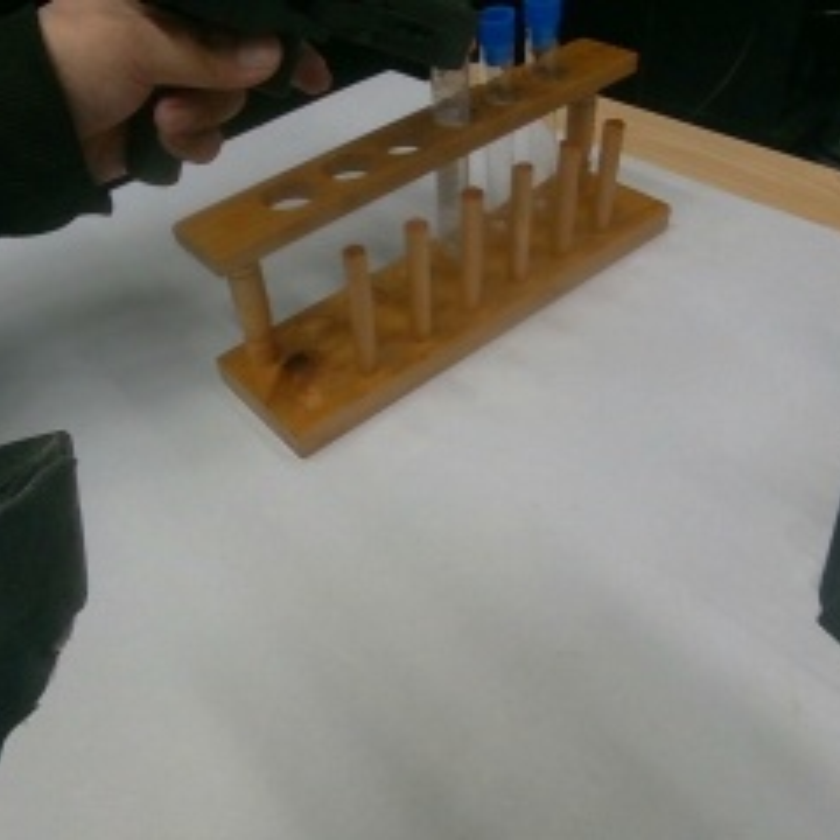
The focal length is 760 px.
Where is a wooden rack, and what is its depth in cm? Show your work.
Pixel: (327, 365)
Opposite edges: (247, 336), (617, 160)
Size in pixels = √((617 - 247)² + (336 - 160)²) = 410 px
Real size ≈ 19.2 cm
Depth = focal length · real size / size in pixels = 760 · 19.2 / 410 = 35.6 cm
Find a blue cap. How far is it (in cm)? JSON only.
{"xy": [502, 47], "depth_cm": 32.4}
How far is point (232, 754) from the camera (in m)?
0.232
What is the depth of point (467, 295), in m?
0.341
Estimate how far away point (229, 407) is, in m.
0.343
